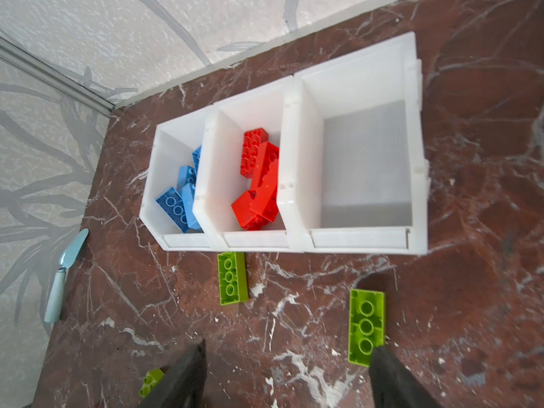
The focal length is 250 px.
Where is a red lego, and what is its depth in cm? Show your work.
Location: (255, 135)
Endpoints: (251, 177), (257, 129)
Apparent size = √((257 − 251)² + (177 − 129)²) = 48 px
True size ≈ 6.7 cm
Depth = focal length × true size ÷ apparent size = 250 × 6.7 ÷ 48 = 34.9 cm
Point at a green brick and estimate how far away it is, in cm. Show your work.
Location: (366, 335)
Endpoints: (349, 327), (384, 328)
Apparent size = √((384 − 349)² + (328 − 327)²) = 35 px
True size ≈ 3.3 cm
Depth = focal length × true size ÷ apparent size = 250 × 3.3 ÷ 35 = 23.6 cm
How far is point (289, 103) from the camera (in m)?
0.27
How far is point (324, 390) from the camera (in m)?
0.26
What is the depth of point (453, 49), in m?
0.28
